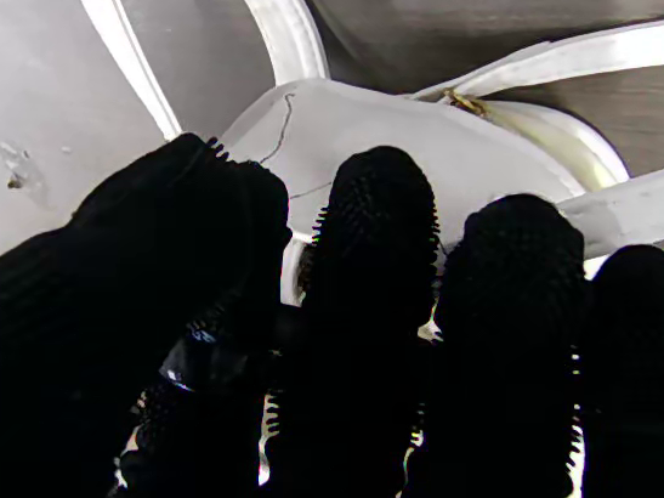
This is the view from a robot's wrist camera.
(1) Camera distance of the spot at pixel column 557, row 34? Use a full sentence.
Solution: The distance between the lens and the spot at pixel column 557, row 34 is 166mm.
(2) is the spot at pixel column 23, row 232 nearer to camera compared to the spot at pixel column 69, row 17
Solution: nope
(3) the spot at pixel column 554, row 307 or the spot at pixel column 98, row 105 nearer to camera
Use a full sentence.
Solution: Comparing the spot at pixel column 554, row 307 with the spot at pixel column 98, row 105, the nearer to the camera is the spot at pixel column 554, row 307.
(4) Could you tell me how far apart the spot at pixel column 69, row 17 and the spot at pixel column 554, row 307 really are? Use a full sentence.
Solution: Taking depth into account, the spot at pixel column 69, row 17 and the spot at pixel column 554, row 307 are 256mm apart.
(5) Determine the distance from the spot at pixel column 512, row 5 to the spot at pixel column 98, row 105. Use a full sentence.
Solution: The spot at pixel column 98, row 105 lies at a distance from the spot at pixel column 512, row 5 of about 232mm.
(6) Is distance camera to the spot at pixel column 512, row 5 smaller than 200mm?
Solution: yep
